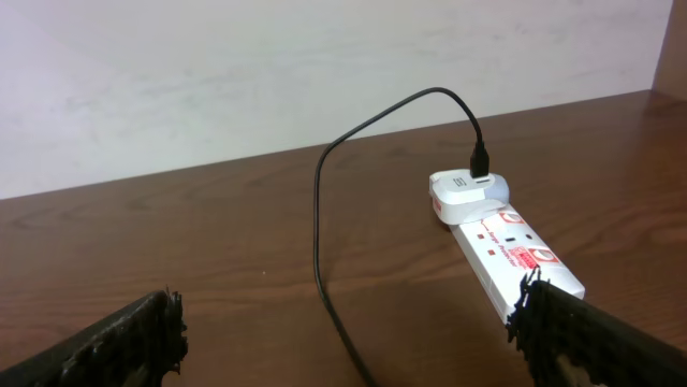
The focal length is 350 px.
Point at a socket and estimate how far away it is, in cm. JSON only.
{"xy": [505, 247], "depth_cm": 30.4}
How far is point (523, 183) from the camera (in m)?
0.425
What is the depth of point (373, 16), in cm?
52.7
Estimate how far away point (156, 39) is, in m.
0.522
